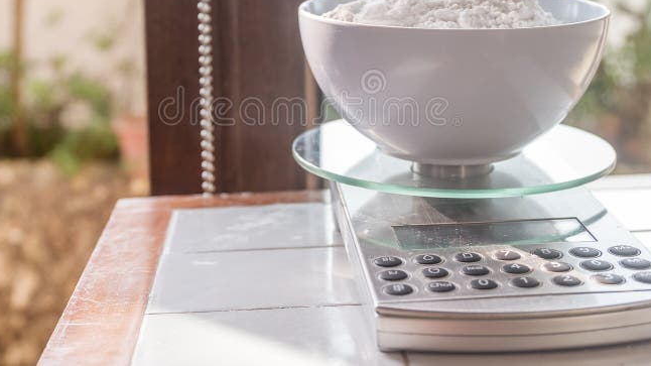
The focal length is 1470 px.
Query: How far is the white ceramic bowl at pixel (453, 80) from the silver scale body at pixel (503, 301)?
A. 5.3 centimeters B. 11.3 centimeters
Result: B.
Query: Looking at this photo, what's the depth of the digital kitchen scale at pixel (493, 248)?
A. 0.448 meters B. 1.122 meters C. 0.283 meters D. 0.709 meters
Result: D.
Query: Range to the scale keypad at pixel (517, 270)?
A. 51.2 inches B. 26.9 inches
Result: B.
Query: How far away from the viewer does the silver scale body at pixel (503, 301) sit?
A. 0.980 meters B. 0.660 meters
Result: B.
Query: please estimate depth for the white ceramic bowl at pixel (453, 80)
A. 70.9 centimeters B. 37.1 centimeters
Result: A.
